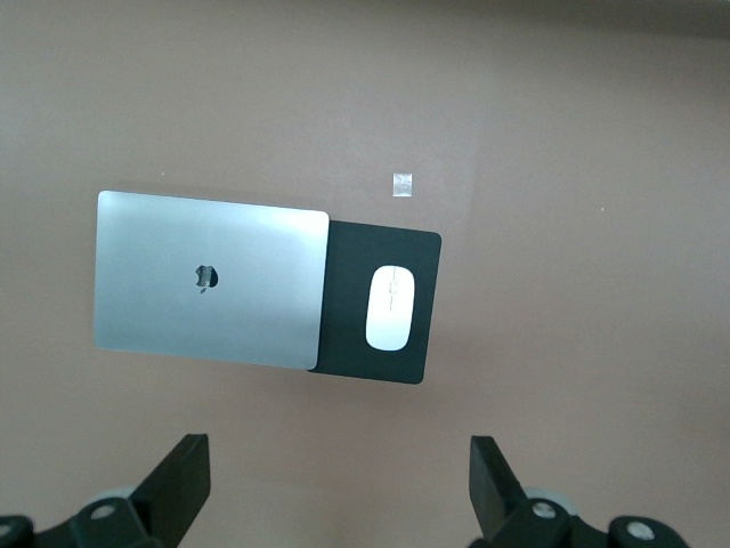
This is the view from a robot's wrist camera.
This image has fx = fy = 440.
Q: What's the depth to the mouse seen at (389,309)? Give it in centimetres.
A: 59.3 centimetres.
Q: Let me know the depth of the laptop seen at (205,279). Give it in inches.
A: 22.9 inches.
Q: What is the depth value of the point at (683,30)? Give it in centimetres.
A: 55.2 centimetres.
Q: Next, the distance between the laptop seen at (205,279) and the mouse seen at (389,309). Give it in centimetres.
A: 24.6 centimetres.
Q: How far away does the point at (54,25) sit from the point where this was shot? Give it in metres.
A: 0.560 metres.
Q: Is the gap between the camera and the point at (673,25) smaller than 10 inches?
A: No.
